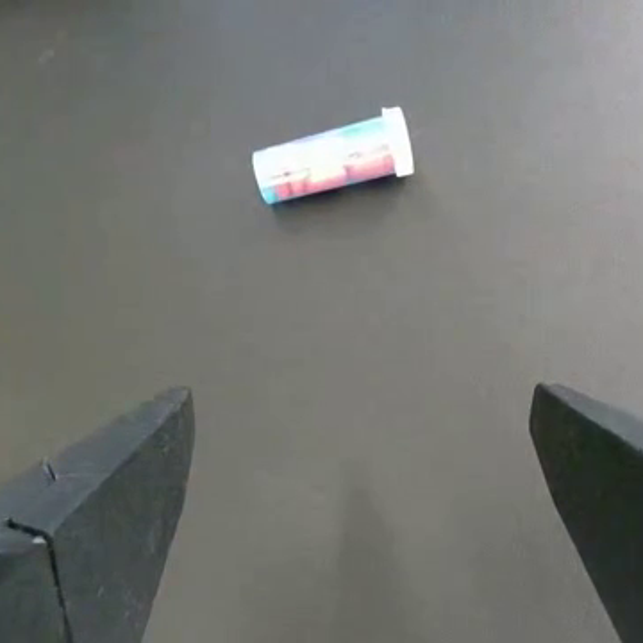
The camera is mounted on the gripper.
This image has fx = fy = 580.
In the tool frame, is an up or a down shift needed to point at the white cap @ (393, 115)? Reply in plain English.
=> To aim directly at the white cap @ (393, 115), the end effector must shift, in its own frame, up.
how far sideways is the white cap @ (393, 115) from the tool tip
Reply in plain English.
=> Roughly 1.7 cm to the right for the white cap @ (393, 115).
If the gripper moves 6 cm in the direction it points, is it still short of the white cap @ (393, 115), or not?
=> Yes
